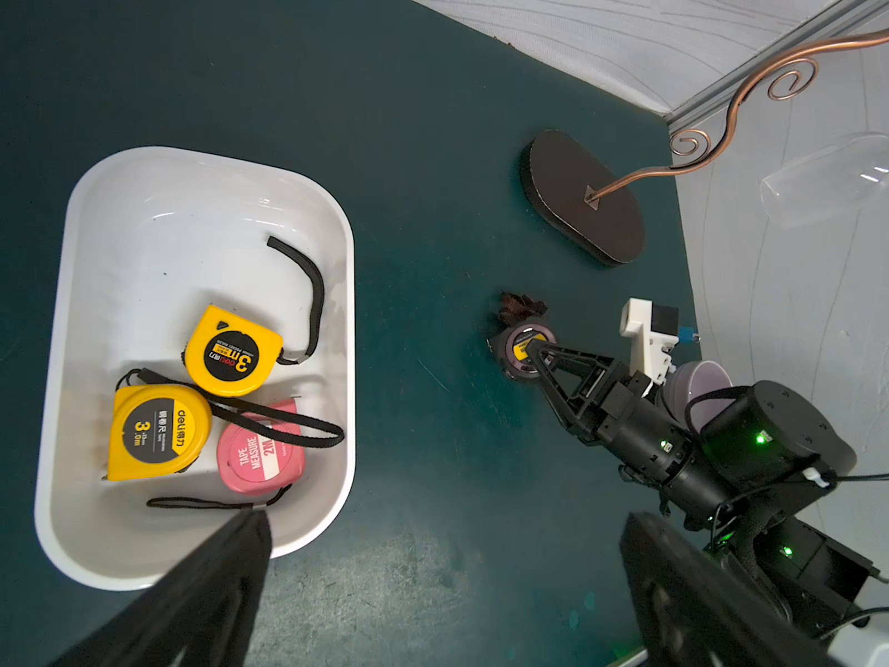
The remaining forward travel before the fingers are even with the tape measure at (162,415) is 13 cm.
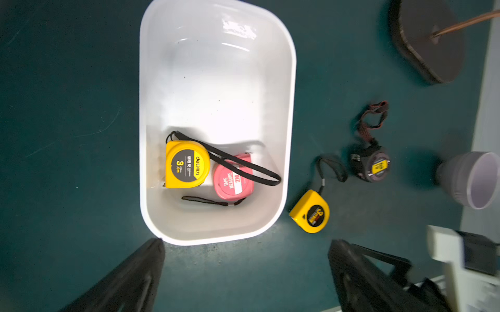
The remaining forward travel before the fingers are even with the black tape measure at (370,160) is 20 cm.
